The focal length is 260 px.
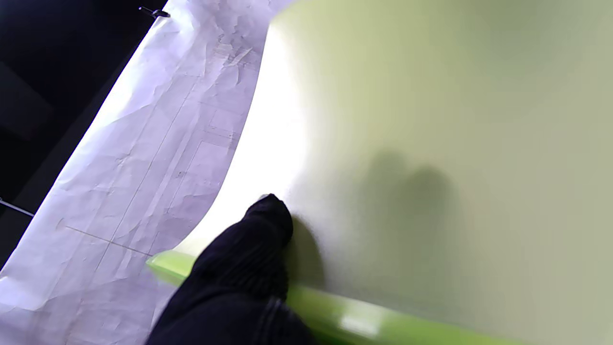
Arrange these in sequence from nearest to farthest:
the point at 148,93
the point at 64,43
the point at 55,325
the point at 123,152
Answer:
the point at 55,325 < the point at 123,152 < the point at 148,93 < the point at 64,43

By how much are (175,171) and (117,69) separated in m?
2.041

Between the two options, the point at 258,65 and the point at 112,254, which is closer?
the point at 112,254

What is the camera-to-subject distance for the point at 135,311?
0.597 metres

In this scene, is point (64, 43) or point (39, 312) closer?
point (39, 312)

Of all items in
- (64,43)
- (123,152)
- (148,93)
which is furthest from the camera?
(64,43)

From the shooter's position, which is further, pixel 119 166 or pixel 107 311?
pixel 119 166

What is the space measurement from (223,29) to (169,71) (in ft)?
0.738

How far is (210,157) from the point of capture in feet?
2.335

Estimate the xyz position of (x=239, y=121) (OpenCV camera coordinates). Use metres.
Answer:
(-0.176, -0.176, 0.747)

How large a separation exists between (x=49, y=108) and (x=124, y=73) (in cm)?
161.2

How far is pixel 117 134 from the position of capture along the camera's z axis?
28.98 inches

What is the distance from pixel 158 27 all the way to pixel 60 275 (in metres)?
0.799

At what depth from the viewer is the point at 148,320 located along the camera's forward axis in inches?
23.49

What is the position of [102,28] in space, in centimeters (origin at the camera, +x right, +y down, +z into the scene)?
(-152.5, -118.6, 198.6)

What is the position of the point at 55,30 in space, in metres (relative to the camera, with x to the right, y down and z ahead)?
(-1.696, -1.051, 1.770)

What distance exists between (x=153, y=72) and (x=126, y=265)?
570mm

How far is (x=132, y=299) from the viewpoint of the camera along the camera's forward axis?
23.75 inches

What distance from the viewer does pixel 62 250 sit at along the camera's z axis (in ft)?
2.086

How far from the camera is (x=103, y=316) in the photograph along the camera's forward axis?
59.1cm

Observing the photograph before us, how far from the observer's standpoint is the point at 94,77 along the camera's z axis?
2.010 metres

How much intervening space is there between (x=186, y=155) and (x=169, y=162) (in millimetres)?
45

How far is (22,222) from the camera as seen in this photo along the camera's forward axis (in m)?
1.792
